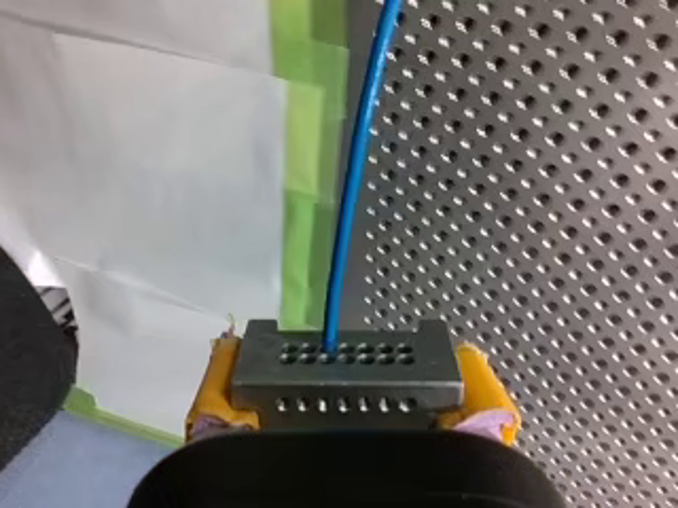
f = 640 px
farther from camera: the point at (592, 297) or the point at (96, 102)?
The point at (96, 102)
farther from camera: the point at (68, 392) or the point at (295, 87)?
The point at (68, 392)
farther from camera: the point at (604, 45) or the point at (297, 231)?
The point at (297, 231)
does the camera sit more than 0.2 m from the point at (568, 346)
Yes
How far does the point at (295, 87) sit from the point at (592, 297)?
0.239 m
Between the point at (96, 102) and the point at (568, 346), what's the distance?
0.398 m
Could you tell me how far apart the point at (297, 231) and the point at (68, 392) really are?
0.414 m
